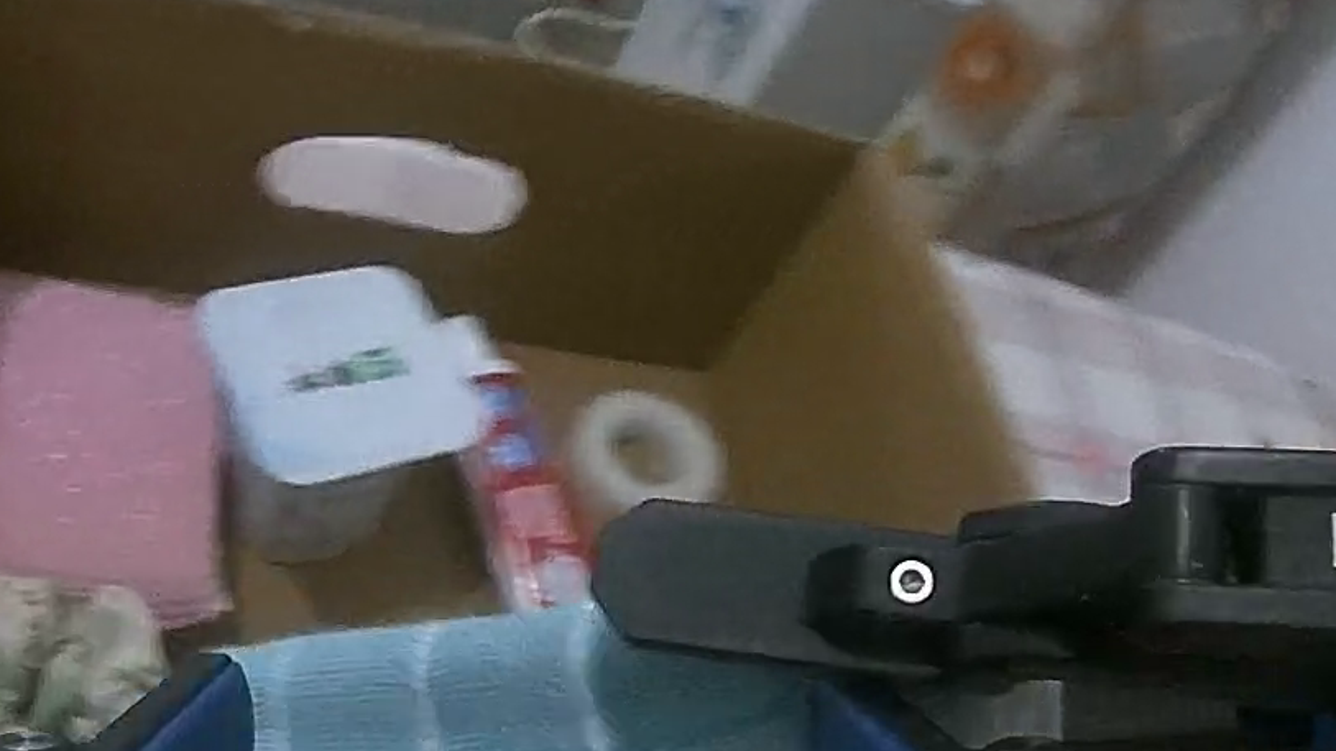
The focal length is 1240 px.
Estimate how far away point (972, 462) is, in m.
0.302
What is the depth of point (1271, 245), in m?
0.766
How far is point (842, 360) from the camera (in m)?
0.361
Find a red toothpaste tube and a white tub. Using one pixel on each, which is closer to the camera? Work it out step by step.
Red toothpaste tube: at (529, 480), depth ≈ 35.2 cm
White tub: at (332, 398), depth ≈ 29.6 cm
Compare the depths: 29.6 < 35.2
Closer to the camera: white tub
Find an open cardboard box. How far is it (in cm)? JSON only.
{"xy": [36, 102], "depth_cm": 31.0}
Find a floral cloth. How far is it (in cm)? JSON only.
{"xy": [20, 694], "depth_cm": 23.3}
